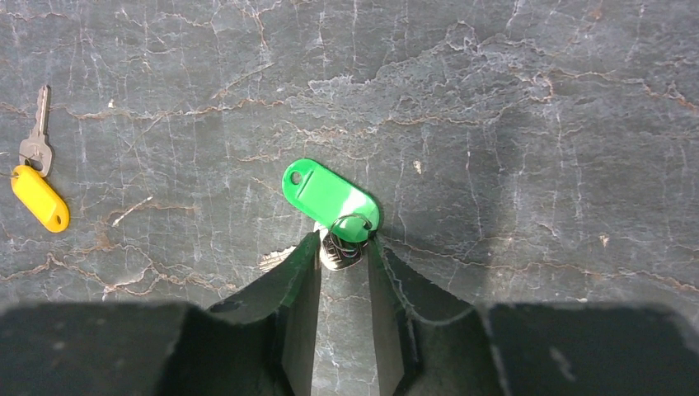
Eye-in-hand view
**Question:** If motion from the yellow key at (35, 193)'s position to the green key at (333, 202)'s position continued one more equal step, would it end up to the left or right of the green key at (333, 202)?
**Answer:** right

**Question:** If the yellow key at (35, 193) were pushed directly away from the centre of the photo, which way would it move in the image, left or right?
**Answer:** left

